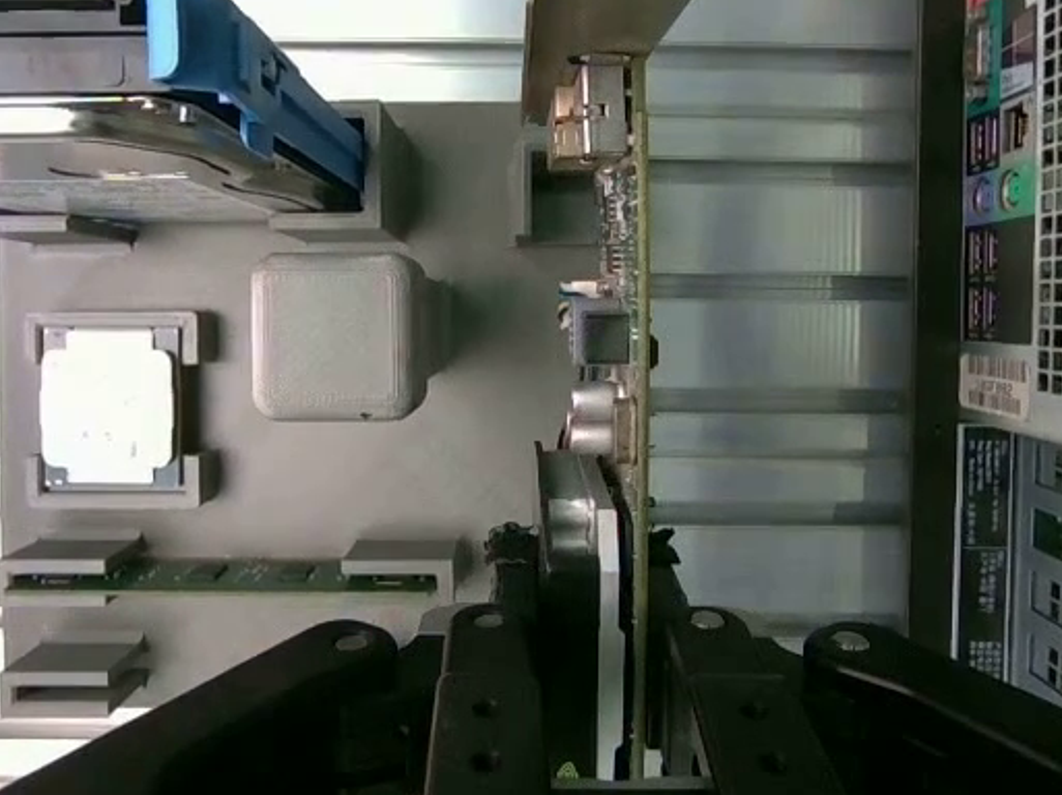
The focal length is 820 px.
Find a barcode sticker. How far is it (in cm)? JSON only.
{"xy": [996, 381], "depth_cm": 24.5}
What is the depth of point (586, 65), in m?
0.137
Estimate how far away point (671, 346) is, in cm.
28.4
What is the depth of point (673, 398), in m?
0.284
